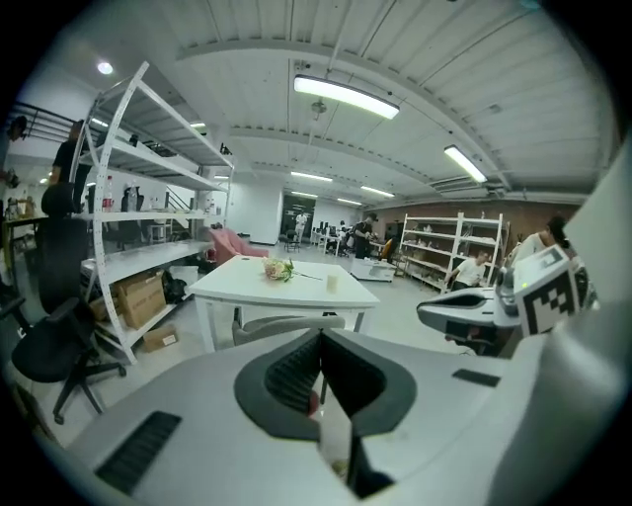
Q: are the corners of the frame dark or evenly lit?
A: The corners are dark, with the scene showing through a rounded fisheye view.
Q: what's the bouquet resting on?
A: The bouquet is lying on top of a white table.
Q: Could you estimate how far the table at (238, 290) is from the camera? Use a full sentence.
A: The estimated depth of the table at (238, 290) from the camera is 1.8 feet.
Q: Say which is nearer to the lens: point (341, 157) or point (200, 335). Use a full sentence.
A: Point (341, 157) and point (200, 335) differ in depth, and the closer of them is point (200, 335).
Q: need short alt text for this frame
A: Fisheye view from a gripper camera of a busy indoor workspace with shelving, furniture and people in the background.
